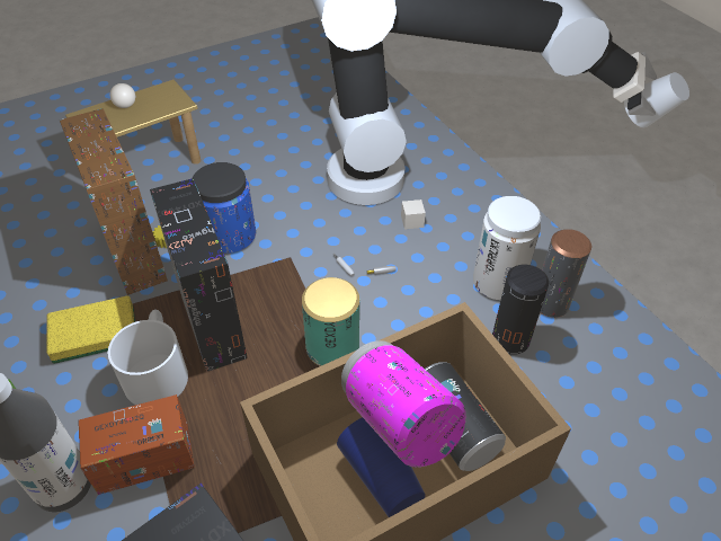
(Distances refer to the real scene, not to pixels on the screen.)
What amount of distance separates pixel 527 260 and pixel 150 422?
0.54 metres

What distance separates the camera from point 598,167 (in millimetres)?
2500

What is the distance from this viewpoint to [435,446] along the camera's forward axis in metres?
0.70

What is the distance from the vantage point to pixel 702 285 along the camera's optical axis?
2.11 m

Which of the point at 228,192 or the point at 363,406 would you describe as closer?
the point at 363,406

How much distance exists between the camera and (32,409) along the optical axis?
680 mm

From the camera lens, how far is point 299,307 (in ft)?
3.25

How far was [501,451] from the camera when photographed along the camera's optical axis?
834 mm

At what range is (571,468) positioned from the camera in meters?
0.82

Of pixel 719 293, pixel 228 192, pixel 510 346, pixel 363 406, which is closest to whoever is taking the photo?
pixel 363 406

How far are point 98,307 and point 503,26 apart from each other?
2.363 ft

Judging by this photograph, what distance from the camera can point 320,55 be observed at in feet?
4.79

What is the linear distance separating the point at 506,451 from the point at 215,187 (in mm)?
542

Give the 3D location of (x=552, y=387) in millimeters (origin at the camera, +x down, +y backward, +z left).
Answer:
(156, -901, -256)

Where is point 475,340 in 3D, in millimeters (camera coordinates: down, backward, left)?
(87, -831, -142)

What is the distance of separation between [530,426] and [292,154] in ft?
2.21

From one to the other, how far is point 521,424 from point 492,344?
10.2 centimetres

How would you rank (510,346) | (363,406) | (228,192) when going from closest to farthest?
(363,406), (510,346), (228,192)

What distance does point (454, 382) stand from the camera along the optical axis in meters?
0.82

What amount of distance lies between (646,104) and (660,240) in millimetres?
1215

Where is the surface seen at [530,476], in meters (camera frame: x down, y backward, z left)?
(0.234, -0.768, -0.193)

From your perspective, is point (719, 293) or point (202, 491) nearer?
point (202, 491)
